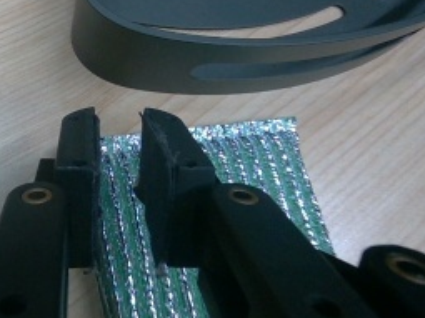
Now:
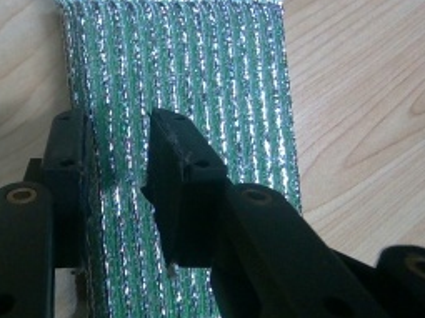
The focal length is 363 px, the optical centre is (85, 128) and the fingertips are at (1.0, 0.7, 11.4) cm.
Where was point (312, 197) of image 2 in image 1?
out of view
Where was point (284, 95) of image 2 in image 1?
[317, 225]
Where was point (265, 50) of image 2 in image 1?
[286, 180]
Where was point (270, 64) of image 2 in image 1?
[294, 193]
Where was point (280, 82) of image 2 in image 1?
[310, 211]
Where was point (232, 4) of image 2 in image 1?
[242, 138]
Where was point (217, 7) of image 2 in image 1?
[226, 144]
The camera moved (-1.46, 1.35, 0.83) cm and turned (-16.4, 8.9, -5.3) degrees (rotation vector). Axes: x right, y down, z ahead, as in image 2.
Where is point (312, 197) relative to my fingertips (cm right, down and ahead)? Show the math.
In image 1: out of view, so can't triangulate
Depth: about 15.9 cm
Right of the camera: about 10.1 cm
Down from the camera: about 3.0 cm
Offset = (right, down, depth) - fingertips = (10.1, 3.0, 15.9) - (1.0, 0.7, 11.4) = (9.1, 2.3, 4.5) cm
Would closing now pinch that exact spot? no
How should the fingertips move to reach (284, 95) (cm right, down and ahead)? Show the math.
In image 1: (317, 225)
Lens distortion: small
Without the rotation = (317, 225) rotated by (16.4, -8.9, 5.3) degrees = (233, 132)
Shift in x = 233 - 284 = -51 px
Pixels from centre = 233 - 85 = 148 px
Depth = (focal length * move right - pixels from centre * move ahead) / shift = (363 * (-1.46) - 148 * 0.83) / (-51) = (-529.98 - 122.84) / (-51) = -652.82 / (-51) = 12.8 cm
Right of the camera = (x - centre x) * depth / focal length = (284 - 85) * 12.8 / 363 = 7.0 cm
Down from the camera = (y - centre y) * depth / focal length = (95 - 128) * 12.8 / 363 = -1.2 cm
Offset = (right, down, depth) - fingertips = (7.0, -1.2, 12.8) - (1.0, 0.7, 11.4) = (6.0, -1.9, 1.4) cm
Would closing now pinch that exact spot? no
